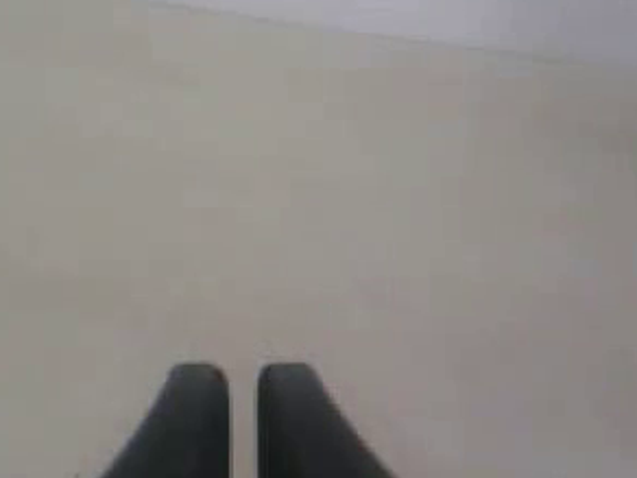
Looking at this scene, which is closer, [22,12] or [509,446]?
[509,446]

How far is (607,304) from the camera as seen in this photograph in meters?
0.474

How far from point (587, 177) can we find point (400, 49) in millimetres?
153

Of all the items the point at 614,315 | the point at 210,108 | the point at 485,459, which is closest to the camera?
the point at 485,459

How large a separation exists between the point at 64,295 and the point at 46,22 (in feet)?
0.806

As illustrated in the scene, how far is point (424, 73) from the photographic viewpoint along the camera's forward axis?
0.635 meters

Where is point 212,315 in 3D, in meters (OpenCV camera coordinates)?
(-0.041, 0.030, 0.414)

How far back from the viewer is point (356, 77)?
612 mm

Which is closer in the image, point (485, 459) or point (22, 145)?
point (485, 459)

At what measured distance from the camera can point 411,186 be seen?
0.523m

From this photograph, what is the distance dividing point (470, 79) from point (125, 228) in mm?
271

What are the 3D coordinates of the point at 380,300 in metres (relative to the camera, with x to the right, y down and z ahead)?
(0.025, 0.025, 0.441)

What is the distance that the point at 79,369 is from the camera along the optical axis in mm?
376

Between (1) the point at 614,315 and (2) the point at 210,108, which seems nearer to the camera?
(1) the point at 614,315

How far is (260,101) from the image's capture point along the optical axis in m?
0.568

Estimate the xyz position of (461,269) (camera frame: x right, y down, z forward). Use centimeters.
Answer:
(6.2, 1.3, 47.2)

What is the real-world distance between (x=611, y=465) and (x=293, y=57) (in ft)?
1.031

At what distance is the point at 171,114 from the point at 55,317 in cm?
17.0

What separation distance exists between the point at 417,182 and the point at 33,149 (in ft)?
0.606

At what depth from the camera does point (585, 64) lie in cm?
68.9

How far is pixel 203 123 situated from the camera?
1.761 ft

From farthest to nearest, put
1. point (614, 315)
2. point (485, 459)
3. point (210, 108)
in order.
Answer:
point (210, 108)
point (614, 315)
point (485, 459)

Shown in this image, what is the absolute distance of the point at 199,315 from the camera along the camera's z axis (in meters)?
0.413
